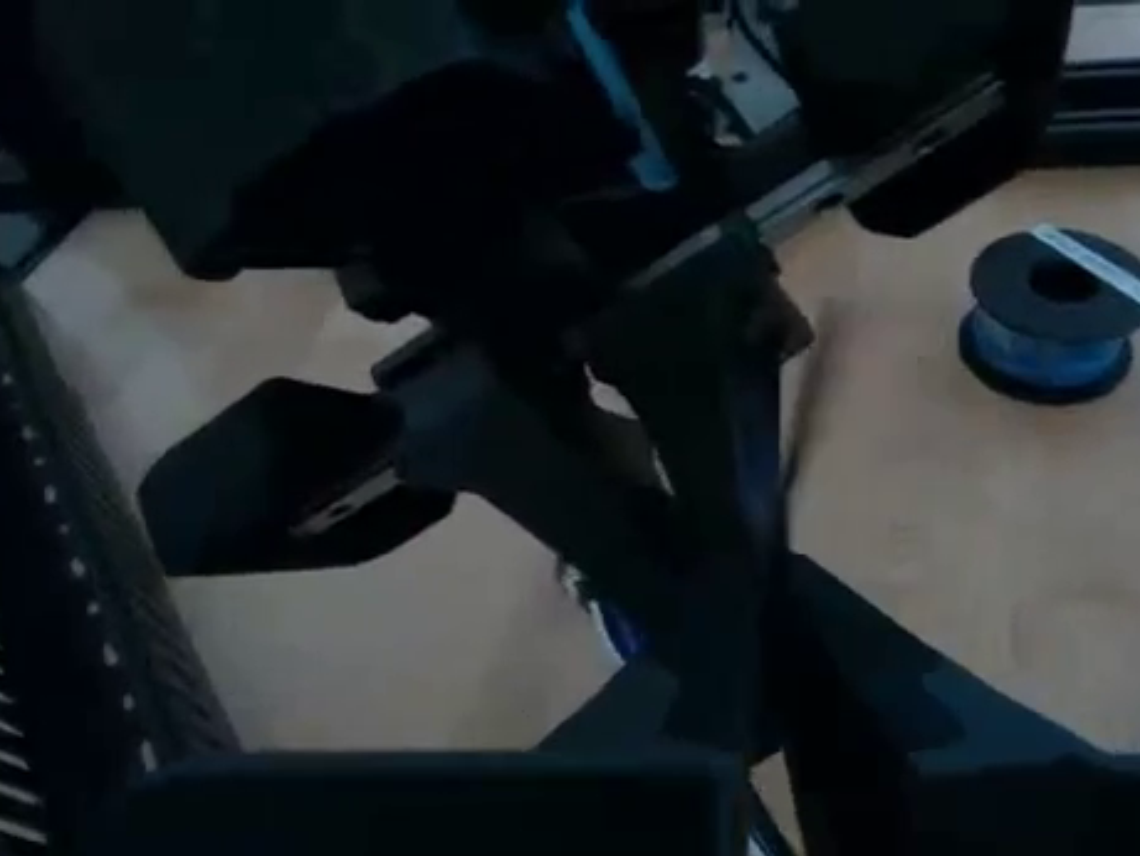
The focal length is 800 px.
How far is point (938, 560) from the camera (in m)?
0.274
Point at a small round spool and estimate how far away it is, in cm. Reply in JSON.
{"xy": [1052, 322], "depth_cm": 29.3}
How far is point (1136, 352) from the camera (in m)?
0.323
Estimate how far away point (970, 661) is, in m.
0.250
